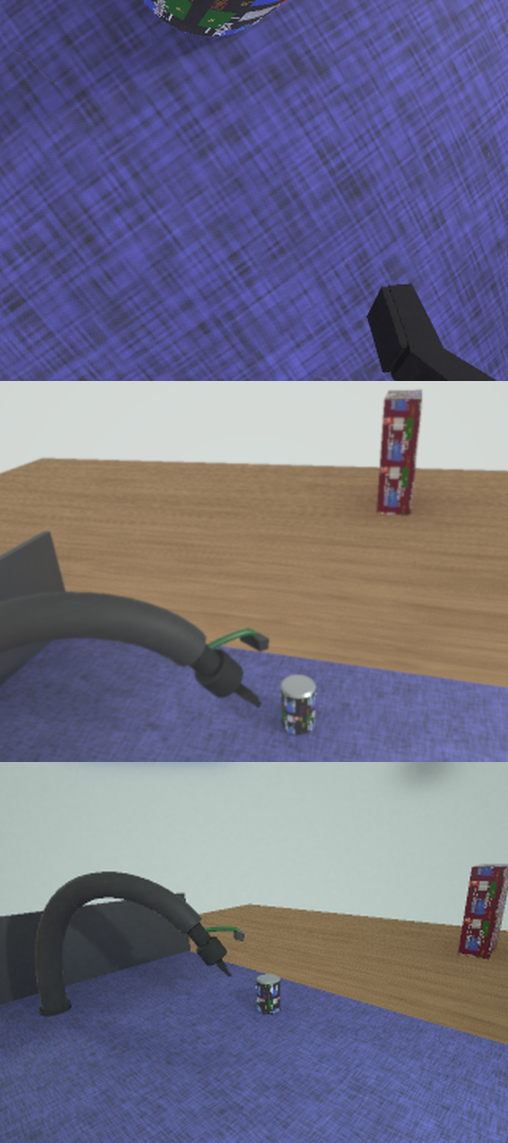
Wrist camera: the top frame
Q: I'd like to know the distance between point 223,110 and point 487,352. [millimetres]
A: 248 millimetres
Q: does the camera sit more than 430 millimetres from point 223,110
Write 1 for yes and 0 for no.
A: 0
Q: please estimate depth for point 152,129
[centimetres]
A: It's 22.0 centimetres away.
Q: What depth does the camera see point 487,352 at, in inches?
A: Maybe 11.8 inches.
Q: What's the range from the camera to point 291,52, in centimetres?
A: Looks like 23.3 centimetres.
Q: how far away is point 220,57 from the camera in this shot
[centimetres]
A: I'd say 22.3 centimetres.
